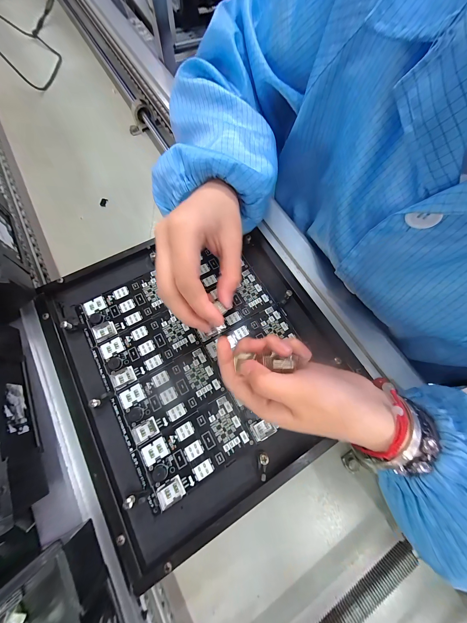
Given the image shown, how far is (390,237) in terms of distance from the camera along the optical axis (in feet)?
0.550

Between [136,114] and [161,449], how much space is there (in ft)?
2.126

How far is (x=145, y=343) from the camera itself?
0.232 m

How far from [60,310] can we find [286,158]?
0.324 meters

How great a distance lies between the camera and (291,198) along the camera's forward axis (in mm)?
292

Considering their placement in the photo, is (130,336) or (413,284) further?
(130,336)

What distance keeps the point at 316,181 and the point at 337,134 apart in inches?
2.09

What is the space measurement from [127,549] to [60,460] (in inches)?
3.63

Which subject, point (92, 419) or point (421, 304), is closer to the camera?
point (421, 304)

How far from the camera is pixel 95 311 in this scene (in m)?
0.242

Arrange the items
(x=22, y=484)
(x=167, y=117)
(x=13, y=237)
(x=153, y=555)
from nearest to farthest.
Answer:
(x=22, y=484), (x=153, y=555), (x=13, y=237), (x=167, y=117)

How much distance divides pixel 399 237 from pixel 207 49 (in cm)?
28.7

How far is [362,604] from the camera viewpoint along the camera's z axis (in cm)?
22.2

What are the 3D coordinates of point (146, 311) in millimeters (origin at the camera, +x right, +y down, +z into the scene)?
(-101, 0, 245)

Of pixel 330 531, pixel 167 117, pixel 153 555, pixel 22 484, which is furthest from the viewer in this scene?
pixel 167 117

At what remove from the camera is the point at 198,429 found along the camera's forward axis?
20.7 cm

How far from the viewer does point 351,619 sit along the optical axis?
217mm

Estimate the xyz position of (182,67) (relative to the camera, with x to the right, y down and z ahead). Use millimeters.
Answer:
(-56, -267, 231)

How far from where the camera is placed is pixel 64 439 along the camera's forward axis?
0.632ft

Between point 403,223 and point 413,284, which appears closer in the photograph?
point 403,223

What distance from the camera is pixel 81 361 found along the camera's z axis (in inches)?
8.92

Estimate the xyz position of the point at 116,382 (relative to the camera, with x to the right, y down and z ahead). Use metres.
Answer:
(-0.120, 0.073, 0.218)

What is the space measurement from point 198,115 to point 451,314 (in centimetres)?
30.4
